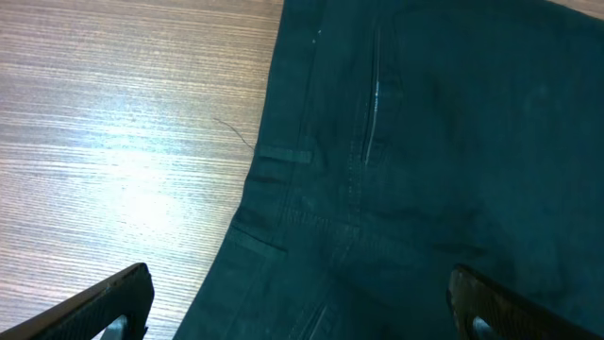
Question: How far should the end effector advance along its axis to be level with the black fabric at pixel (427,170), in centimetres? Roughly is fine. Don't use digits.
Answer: Seventeen centimetres

